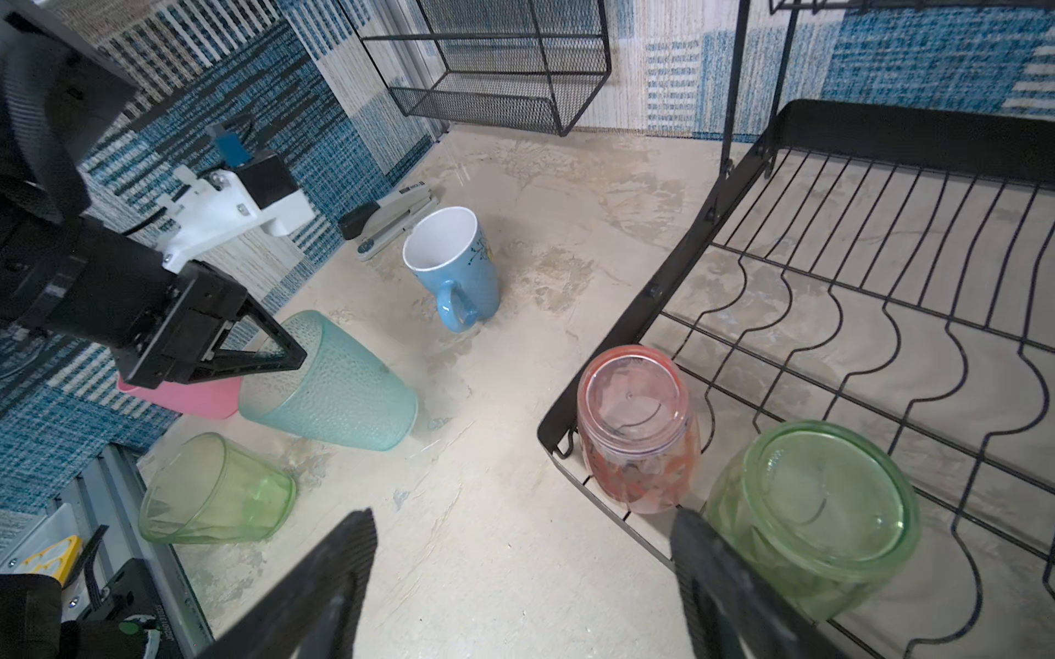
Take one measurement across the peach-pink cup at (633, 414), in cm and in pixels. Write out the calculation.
Physical size ≈ 11.3 cm
Edges: (618, 347), (657, 513)
Size in pixels = sqrt((657 - 618)^2 + (513 - 347)^2) = 171 px
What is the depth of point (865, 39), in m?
0.365
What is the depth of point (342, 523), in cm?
8.6
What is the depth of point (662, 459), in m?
0.211
